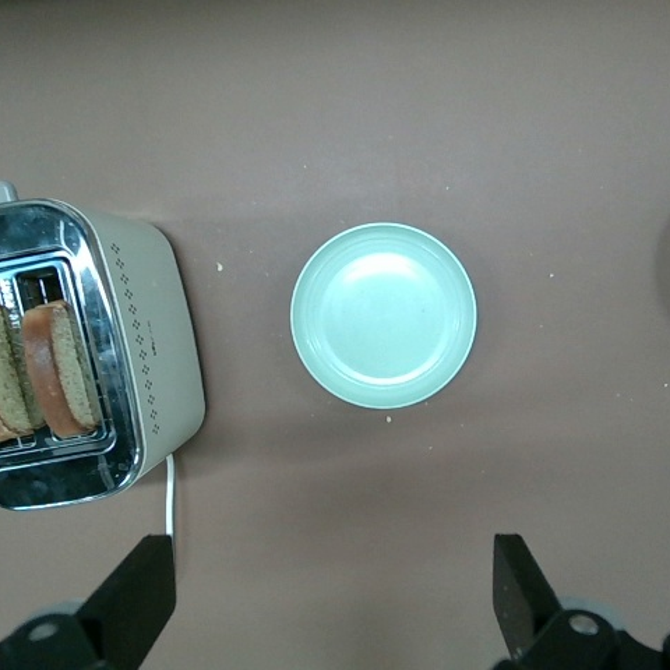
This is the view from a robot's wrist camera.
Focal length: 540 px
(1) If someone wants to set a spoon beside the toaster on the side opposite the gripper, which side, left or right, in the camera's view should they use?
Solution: Left
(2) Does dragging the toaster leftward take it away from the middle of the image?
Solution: Yes
